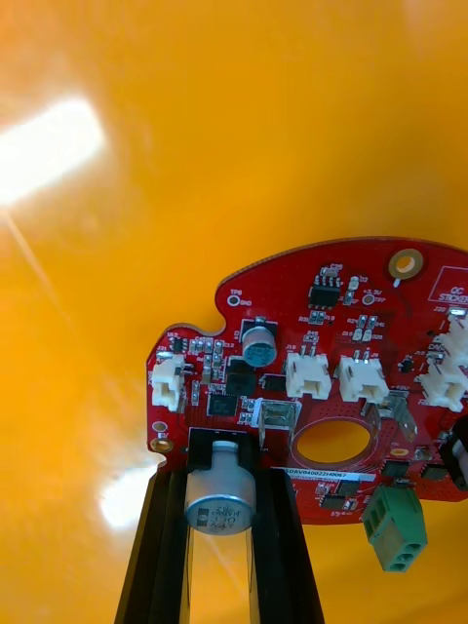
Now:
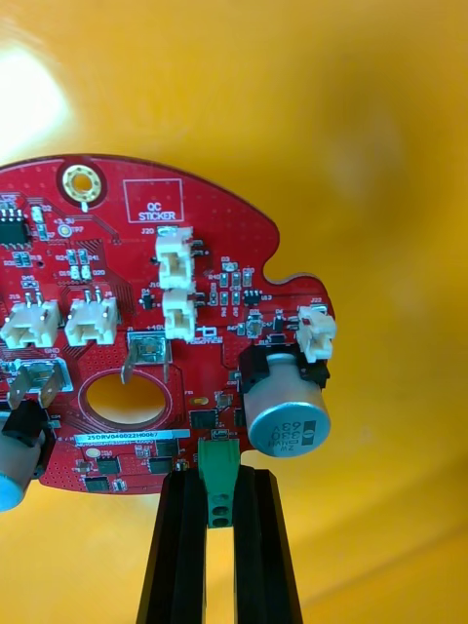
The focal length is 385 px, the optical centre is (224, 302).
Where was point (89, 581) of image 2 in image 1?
[102, 600]
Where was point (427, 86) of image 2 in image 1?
out of view
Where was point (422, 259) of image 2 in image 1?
out of view
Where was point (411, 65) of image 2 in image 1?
out of view
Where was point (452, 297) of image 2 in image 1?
out of view
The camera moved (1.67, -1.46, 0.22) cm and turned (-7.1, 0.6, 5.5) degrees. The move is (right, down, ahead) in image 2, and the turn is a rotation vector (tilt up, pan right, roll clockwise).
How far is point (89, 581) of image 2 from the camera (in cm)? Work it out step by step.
Same point in image 1: (102, 600)
Lens distortion: too large to triangulate
Depth ≈ 15.0 cm
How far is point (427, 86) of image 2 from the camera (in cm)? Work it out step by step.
Same point in image 1: out of view, so can't triangulate
Depth ≈ 9.3 cm
